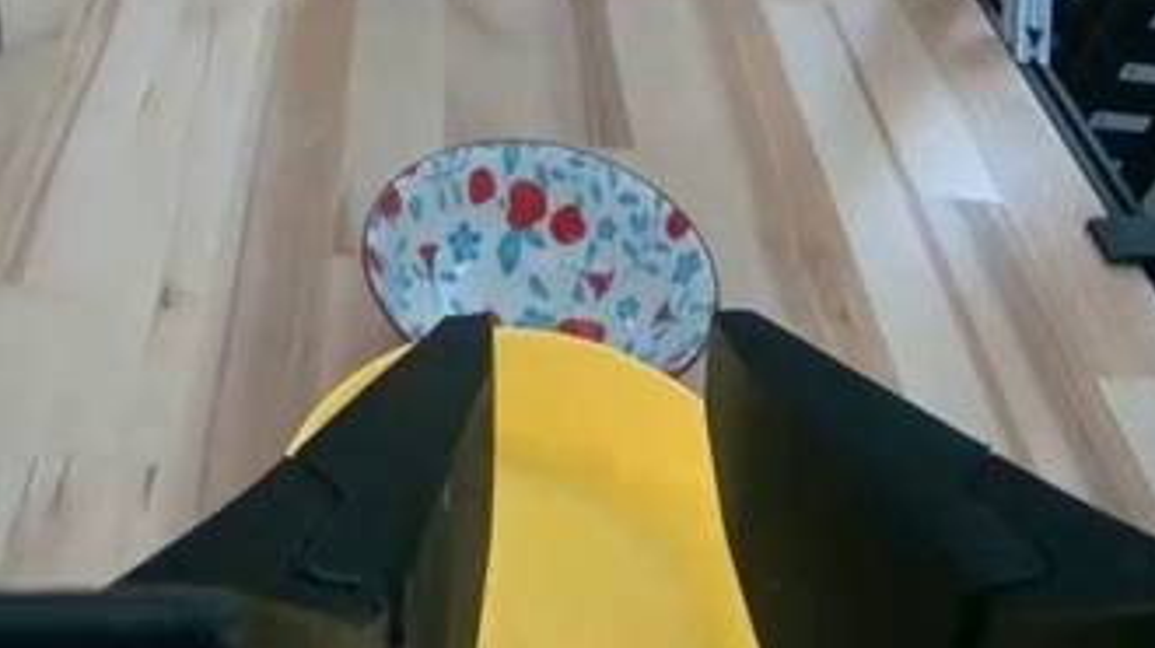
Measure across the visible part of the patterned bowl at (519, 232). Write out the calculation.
Physical size ≈ 12.4 cm
Edge pixels: (365, 225), (712, 272)
Size in pixels = √((712 − 365)² + (272 − 225)²) = 350 px
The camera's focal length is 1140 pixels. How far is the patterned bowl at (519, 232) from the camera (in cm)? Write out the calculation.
Distance from the camera = focal length × physical size ÷ size in pixels = 1140 × 12.4 ÷ 350 = 40.4 cm
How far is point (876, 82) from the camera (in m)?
0.592
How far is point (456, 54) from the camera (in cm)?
55.2
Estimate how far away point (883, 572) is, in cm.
7.0
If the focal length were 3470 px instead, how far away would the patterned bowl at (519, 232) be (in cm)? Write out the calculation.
Distance from the camera = focal length × physical size ÷ size in pixels = 3470 × 12.4 ÷ 350 = 122.9 cm
